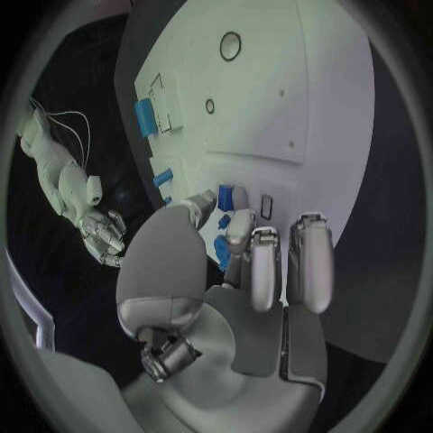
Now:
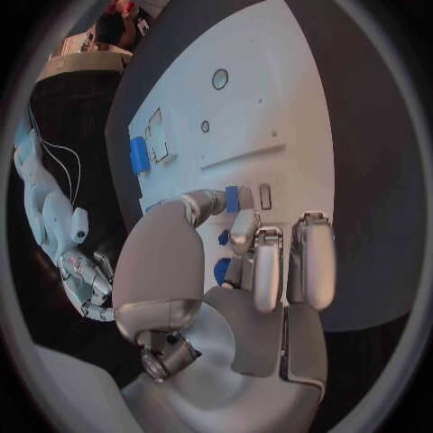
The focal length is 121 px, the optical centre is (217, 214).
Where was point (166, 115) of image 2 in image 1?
[168, 82]
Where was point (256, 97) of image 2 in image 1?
[277, 86]
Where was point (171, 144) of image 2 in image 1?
[175, 116]
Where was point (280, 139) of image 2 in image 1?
[298, 153]
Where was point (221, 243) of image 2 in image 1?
[221, 226]
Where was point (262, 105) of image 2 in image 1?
[282, 100]
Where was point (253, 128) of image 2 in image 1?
[266, 127]
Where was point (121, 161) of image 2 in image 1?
[131, 115]
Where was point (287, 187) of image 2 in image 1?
[292, 207]
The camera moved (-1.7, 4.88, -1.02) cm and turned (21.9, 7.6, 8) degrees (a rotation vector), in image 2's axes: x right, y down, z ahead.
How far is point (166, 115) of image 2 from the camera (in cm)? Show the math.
Same point in image 1: (168, 82)
Lens distortion: too large to triangulate
Estimated depth ≈ 15.9 cm
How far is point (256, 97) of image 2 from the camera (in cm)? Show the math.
Same point in image 1: (277, 86)
Lens distortion: too large to triangulate
Estimated depth ≈ 10.1 cm
